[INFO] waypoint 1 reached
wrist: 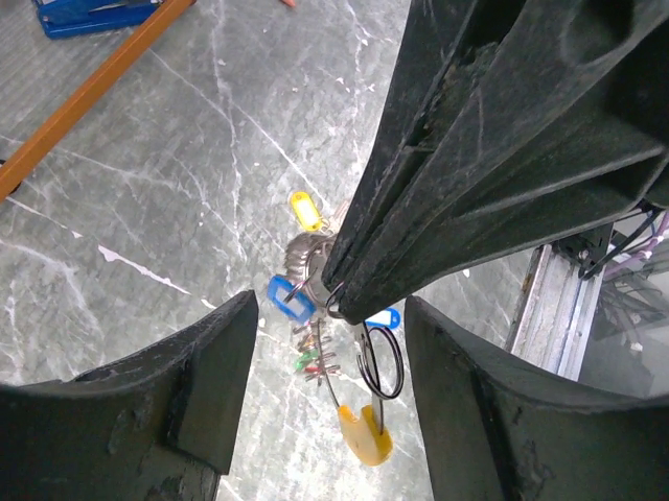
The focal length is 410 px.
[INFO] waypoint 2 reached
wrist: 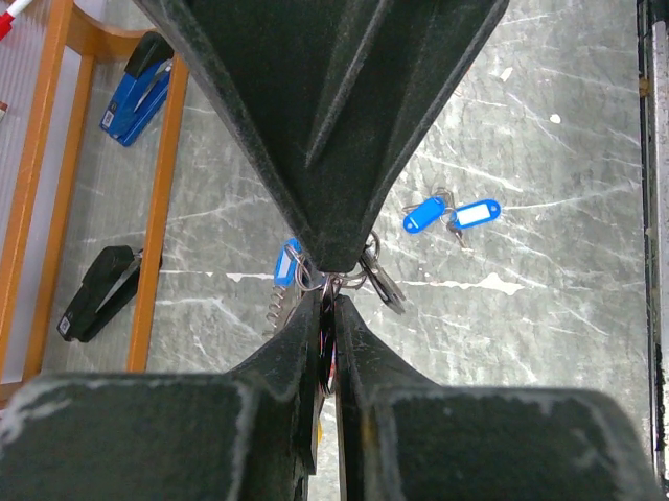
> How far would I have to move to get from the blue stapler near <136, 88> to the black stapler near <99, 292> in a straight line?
About 26.5cm.
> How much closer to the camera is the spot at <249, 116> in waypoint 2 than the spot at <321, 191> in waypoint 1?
39.3cm.
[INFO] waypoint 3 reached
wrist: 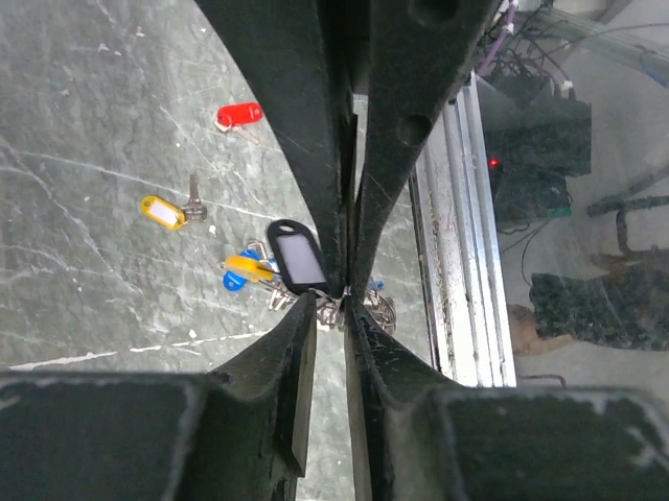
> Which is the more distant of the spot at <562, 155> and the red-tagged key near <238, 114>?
The spot at <562, 155>.
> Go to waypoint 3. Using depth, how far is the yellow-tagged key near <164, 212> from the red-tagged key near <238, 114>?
About 13.3cm.
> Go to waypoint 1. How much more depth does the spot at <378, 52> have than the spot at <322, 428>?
About 15.1cm.
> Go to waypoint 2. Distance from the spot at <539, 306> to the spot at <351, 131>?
About 36.5cm.
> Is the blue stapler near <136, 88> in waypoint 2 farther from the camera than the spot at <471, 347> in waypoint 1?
Yes.
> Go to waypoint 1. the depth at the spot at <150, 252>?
About 40.9cm.
